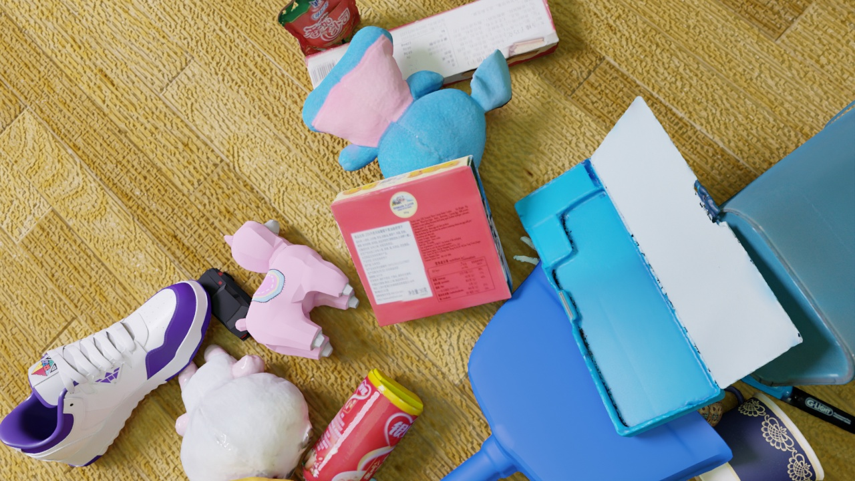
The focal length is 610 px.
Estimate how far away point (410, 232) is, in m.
0.59
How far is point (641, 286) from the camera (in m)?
0.50
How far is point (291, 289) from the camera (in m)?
0.61
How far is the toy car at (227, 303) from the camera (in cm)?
67.5
